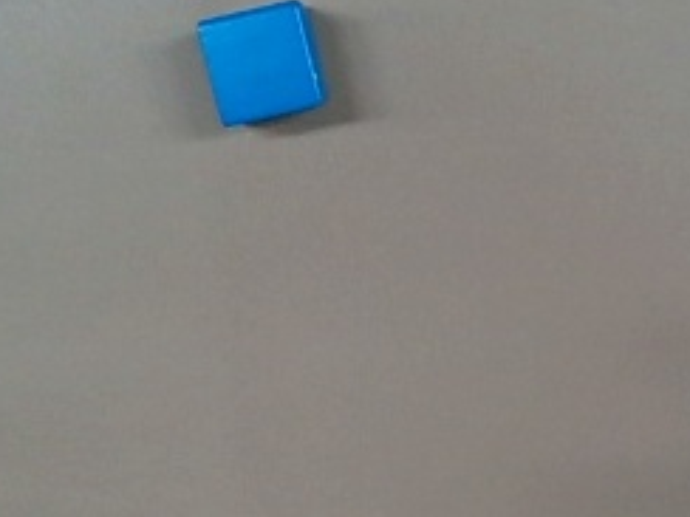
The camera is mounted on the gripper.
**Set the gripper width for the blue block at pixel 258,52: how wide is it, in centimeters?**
It's about 5 centimeters across.

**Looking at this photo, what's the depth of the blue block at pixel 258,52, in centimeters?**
51 centimeters.

